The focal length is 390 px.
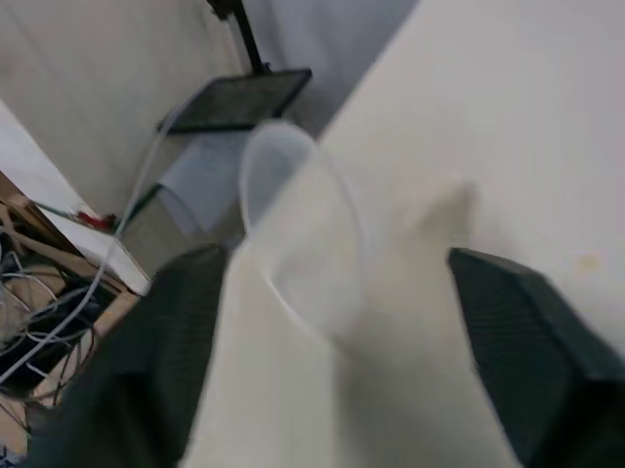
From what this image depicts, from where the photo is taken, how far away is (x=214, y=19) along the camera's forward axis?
805 mm

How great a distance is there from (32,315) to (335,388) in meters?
1.076

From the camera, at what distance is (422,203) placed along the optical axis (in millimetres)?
142

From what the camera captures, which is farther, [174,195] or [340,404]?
[174,195]

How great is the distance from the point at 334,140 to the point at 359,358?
0.372 feet

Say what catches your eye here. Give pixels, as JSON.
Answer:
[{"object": "funnel", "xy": [302, 234]}]

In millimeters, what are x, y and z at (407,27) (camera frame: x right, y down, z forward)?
(68, -149, 271)

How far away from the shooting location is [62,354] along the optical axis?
90.6 centimetres

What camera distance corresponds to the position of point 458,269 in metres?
0.096

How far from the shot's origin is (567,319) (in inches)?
2.57

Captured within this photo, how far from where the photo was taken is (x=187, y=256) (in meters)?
0.087

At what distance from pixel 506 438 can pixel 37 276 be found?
113.2 centimetres

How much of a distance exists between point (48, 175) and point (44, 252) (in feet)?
1.365

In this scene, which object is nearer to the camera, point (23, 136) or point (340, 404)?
point (340, 404)

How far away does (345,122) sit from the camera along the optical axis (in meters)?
0.199

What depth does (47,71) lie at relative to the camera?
1.822ft

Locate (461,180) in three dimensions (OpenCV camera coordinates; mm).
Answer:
(57, -21, 146)

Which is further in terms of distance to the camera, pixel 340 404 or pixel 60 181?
pixel 60 181
